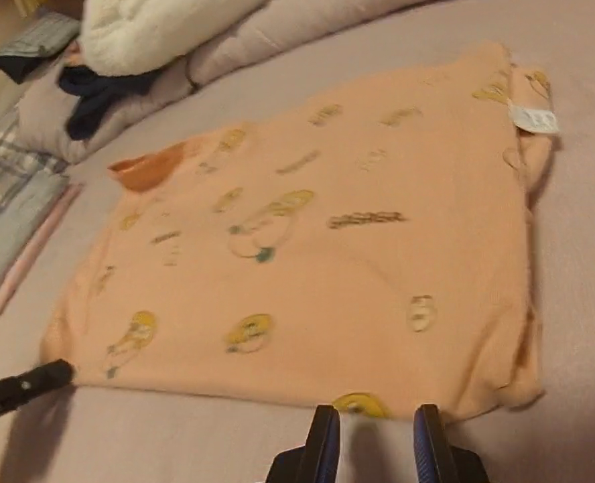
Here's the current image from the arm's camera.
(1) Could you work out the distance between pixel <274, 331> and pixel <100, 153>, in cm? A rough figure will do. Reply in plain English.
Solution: A string stretched from pixel <274, 331> to pixel <100, 153> would measure 68 cm.
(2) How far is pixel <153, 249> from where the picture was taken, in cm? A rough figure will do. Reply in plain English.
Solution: The estimated depth of pixel <153, 249> from the camera is 26 cm.
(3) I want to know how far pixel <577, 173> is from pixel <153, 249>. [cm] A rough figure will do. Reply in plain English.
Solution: The distance from pixel <577, 173> to pixel <153, 249> is 24 cm.
